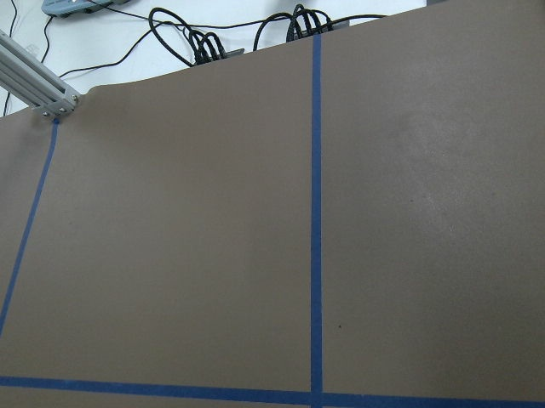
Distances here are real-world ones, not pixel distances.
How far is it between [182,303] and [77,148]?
300 millimetres

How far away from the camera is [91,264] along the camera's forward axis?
0.463 metres

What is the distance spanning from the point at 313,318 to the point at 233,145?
21.8cm

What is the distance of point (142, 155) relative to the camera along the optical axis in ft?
1.654

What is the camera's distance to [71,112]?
1.938 ft

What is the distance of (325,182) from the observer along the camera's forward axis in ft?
1.303

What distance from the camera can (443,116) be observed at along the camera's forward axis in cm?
38.1

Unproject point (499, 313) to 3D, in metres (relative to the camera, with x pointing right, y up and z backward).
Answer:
(0.174, -0.085, -0.301)

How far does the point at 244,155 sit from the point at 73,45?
0.656 meters

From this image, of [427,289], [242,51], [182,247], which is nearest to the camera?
[427,289]

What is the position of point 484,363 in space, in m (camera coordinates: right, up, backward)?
(0.158, -0.120, -0.291)

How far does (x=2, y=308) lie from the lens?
0.485m

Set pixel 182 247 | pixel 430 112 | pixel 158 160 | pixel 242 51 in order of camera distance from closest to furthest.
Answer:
pixel 430 112 < pixel 182 247 < pixel 158 160 < pixel 242 51

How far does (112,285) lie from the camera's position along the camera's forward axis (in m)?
0.440

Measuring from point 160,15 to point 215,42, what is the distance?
254mm

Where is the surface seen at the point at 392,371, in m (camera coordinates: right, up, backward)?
(0.095, -0.133, -0.310)

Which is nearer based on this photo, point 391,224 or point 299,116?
point 391,224

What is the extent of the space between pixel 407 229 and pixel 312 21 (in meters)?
0.373

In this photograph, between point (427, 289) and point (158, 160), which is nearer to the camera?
point (427, 289)

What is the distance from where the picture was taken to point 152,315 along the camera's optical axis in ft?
1.333

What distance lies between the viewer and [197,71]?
0.530 metres

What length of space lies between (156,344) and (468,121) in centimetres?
37.2
